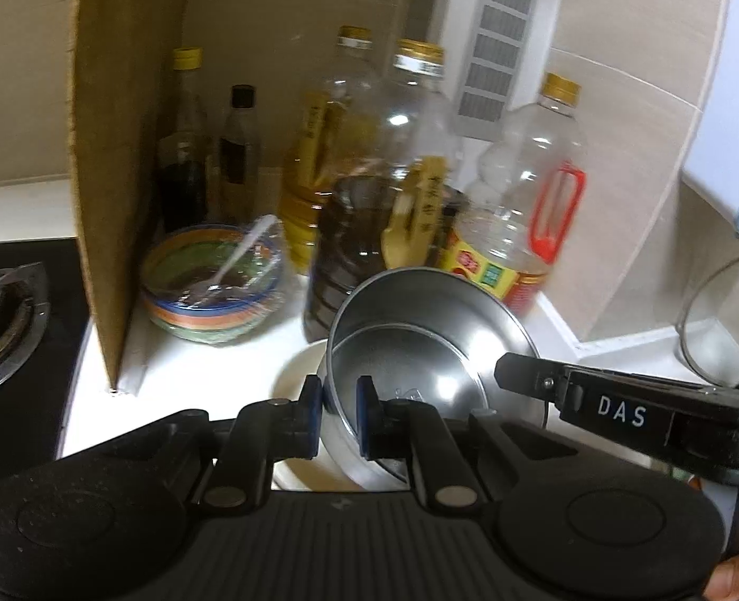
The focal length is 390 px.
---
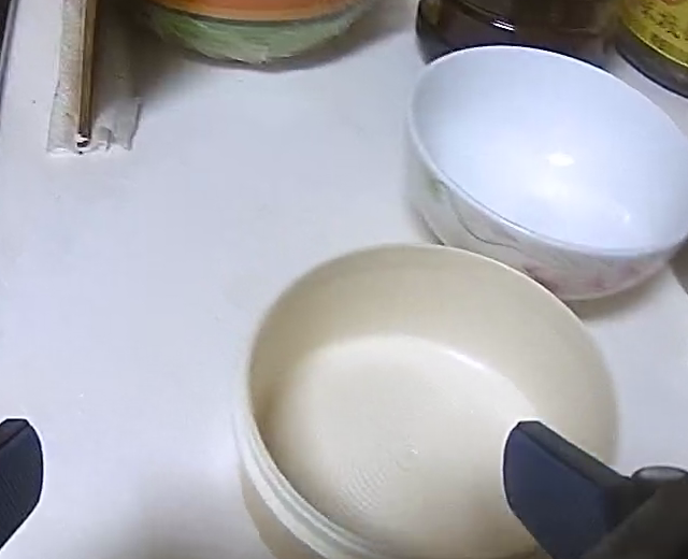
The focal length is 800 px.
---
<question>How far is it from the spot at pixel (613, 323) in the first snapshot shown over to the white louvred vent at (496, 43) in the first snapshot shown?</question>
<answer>Roughly 33.6 cm</answer>
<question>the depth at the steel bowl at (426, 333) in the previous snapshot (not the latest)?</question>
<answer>Roughly 21.4 cm</answer>
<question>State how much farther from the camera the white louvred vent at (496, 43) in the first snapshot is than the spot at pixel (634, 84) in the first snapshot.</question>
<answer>Roughly 8.8 cm</answer>
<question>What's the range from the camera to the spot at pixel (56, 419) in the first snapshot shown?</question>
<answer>Roughly 24.3 cm</answer>
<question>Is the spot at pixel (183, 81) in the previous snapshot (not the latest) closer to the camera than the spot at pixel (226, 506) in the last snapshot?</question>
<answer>No</answer>
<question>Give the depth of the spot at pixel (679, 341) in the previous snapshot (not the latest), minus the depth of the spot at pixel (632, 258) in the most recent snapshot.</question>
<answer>20.0 cm</answer>
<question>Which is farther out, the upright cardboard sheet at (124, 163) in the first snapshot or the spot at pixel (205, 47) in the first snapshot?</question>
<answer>The spot at pixel (205, 47) in the first snapshot</answer>
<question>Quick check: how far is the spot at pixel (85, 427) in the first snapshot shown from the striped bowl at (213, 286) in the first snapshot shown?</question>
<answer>Roughly 16.8 cm</answer>
